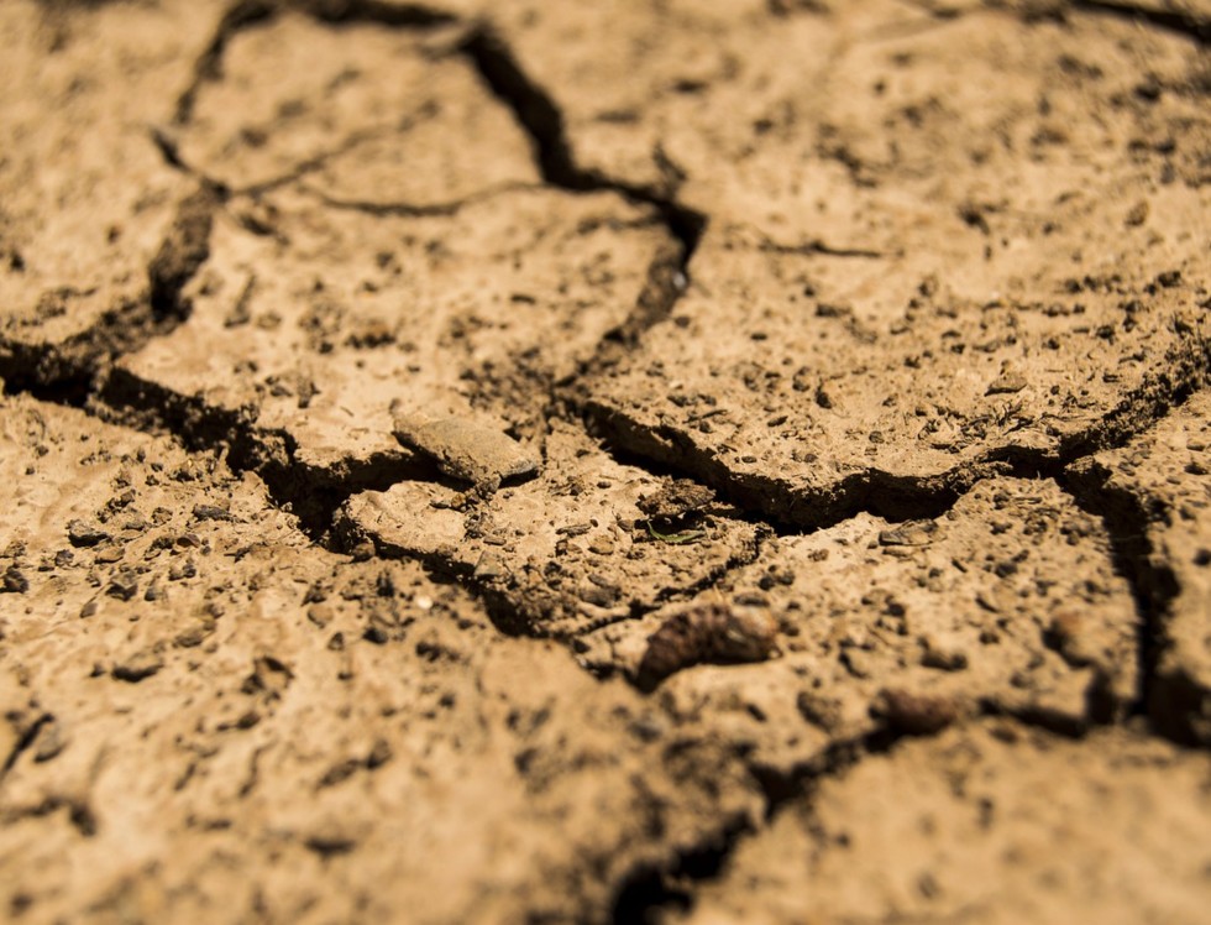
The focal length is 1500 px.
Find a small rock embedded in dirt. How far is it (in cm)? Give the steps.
Location: (467, 450)
Edges: (394, 426), (535, 473)
Size in pixels = sqrt((535 - 394)^2 + (473 - 426)^2) = 149 px
Actual size ≈ 2.5 cm
Distance from the camera = focal length * actual size / size in pixels = 1500 * 2.5 / 149 = 25.2 cm
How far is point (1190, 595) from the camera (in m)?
0.22
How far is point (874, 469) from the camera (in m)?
0.24
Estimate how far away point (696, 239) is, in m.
0.29
